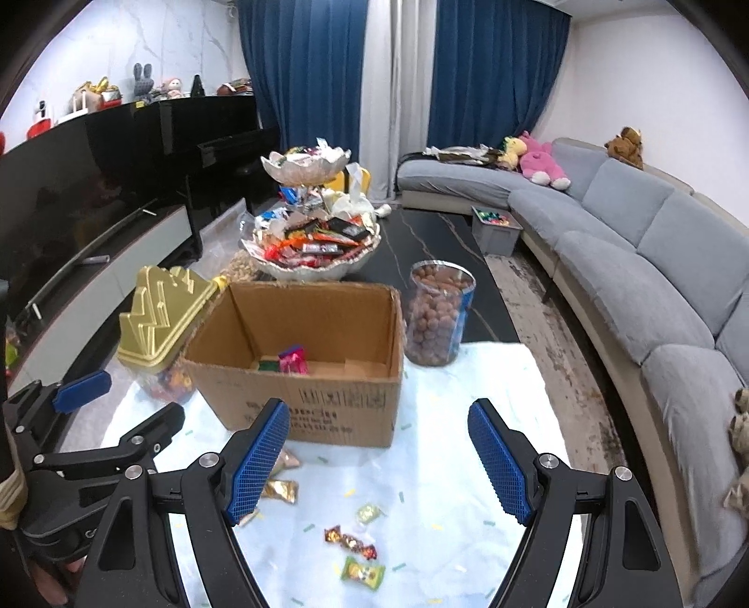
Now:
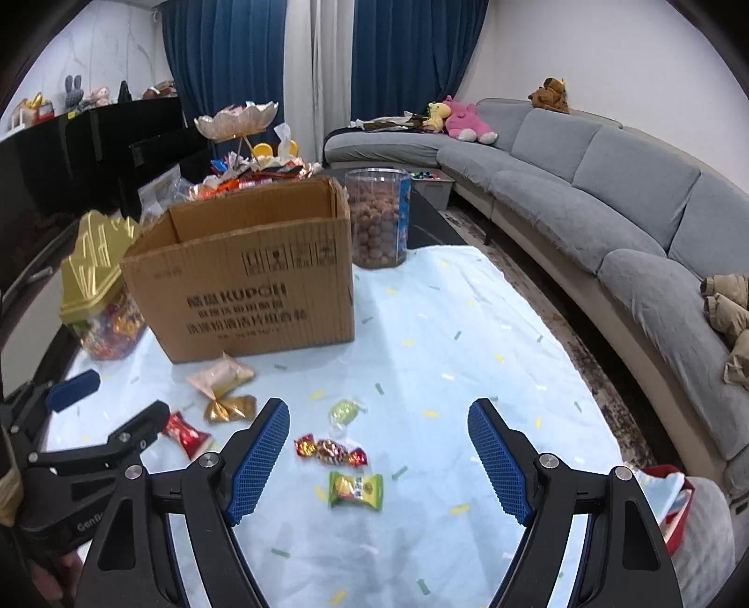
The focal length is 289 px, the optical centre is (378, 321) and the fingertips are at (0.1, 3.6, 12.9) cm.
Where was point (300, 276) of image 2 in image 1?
[350, 410]
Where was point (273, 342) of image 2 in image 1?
[319, 438]
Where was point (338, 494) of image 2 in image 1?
[349, 575]
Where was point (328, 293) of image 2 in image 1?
[373, 422]
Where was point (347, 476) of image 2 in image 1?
[359, 564]
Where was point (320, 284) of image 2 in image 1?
[367, 417]
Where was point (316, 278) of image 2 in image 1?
[364, 413]
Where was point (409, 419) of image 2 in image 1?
[418, 528]
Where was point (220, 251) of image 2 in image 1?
[280, 384]
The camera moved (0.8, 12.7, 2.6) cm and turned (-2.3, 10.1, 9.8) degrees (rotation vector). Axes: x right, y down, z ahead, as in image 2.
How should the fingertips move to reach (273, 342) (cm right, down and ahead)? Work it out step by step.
In image 1: (319, 438)
Lens distortion: too large to triangulate
Depth by eye ≈ 29.8 cm
Right of the camera ≈ -11.5 cm
Down from the camera ≈ 2.2 cm
From the fingertips = (right, down, depth) − fingertips = (-11.5, 2.2, 29.8) − (0.1, 3.6, 12.9) = (-11.6, -1.4, 16.9) cm
Between the fingers? no
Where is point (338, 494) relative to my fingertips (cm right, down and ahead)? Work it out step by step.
In image 1: (349, 575)
Lens distortion: too large to triangulate
Depth by eye ≈ 19.0 cm
Right of the camera ≈ -3.1 cm
Down from the camera ≈ 13.2 cm
From the fingertips = (right, down, depth) − fingertips = (-3.1, 13.2, 19.0) − (0.1, 3.6, 12.9) = (-3.2, 9.6, 6.1) cm
Between the fingers? no
